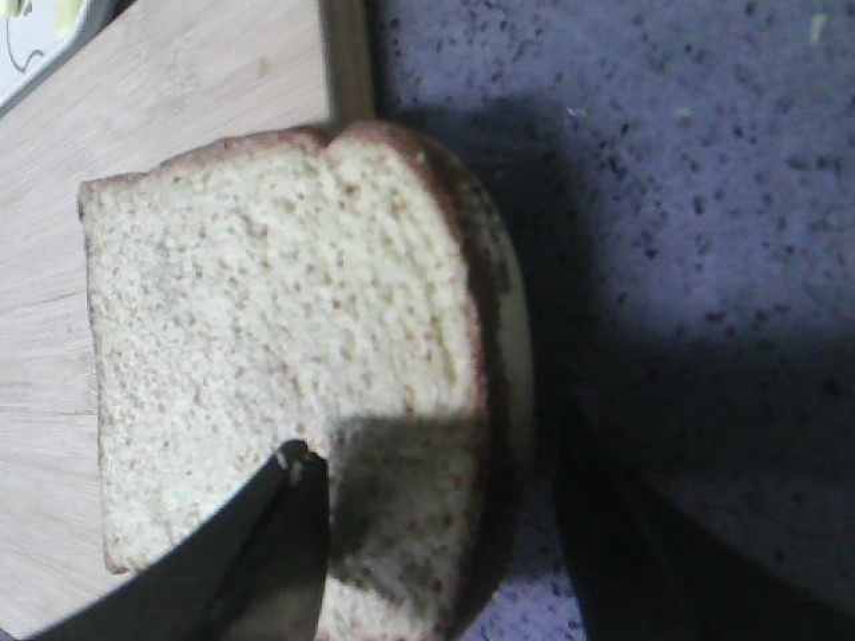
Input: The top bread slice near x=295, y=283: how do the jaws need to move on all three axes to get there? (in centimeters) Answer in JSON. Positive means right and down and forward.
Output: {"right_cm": -3.0, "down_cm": -2.7, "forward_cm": 3.1}
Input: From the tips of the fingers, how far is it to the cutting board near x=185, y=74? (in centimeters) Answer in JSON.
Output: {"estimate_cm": 14.7}
